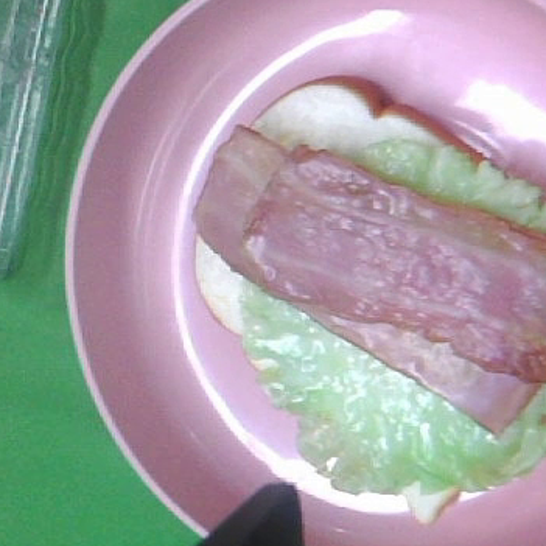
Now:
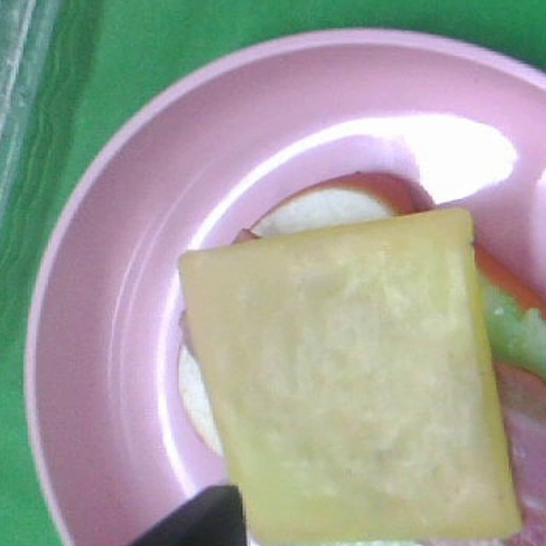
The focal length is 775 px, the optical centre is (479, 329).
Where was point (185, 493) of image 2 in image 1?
[202, 382]
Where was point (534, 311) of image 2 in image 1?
[485, 163]
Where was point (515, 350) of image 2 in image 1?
[472, 197]
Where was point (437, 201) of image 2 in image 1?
[398, 94]
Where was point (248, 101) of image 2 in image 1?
[235, 23]
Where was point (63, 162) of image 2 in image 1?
[82, 108]
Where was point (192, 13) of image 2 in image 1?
out of view
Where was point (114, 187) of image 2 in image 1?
[130, 106]
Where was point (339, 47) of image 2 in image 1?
out of view
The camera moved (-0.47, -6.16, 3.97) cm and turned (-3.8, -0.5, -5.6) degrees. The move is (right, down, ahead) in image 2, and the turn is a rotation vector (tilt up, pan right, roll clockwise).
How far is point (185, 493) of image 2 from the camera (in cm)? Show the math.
Match in image 1: (202, 382)
Lens distortion: small
Without the rotation = (202, 382) rotated by (3.8, 0.5, 5.6) degrees = (209, 304)
Shift in y = 304 - 493 = -189 px
Pixels from centre = 304 - 329 = -25 px
Depth = (focal length × move down - pixels from centre × move ahead) / shift = (775 × (-6.16) - (-25) × 3.97) / (-189) = (-4774 - (-99.25)) / (-189) = -4674.75 / (-189) = 24.7 cm
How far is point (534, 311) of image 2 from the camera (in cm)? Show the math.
Match in image 1: (485, 163)
Lens distortion: small
Without the rotation = (485, 163) rotated by (3.8, 0.5, 5.6) degrees = (511, 110)
Shift in y = 110 - 311 = -201 px
Pixels from centre = 110 - 329 = -219 px
Depth = (focal length × move down - pixels from centre × move ahead) / shift = (775 × (-6.16) - (-219) × 3.97) / (-201) = (-4774 - (-869.43)) / (-201) = -3904.57 / (-201) = 19.4 cm
